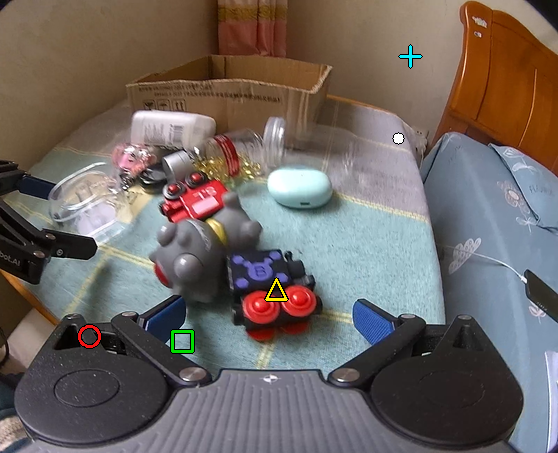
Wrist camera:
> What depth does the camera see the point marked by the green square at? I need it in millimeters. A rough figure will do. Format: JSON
{"answer_mm": 149}
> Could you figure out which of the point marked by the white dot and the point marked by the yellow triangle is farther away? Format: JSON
{"answer": "point marked by the white dot"}
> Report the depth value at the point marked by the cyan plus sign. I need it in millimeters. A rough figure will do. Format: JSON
{"answer_mm": 777}
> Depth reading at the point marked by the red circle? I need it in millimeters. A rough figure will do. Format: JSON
{"answer_mm": 64}
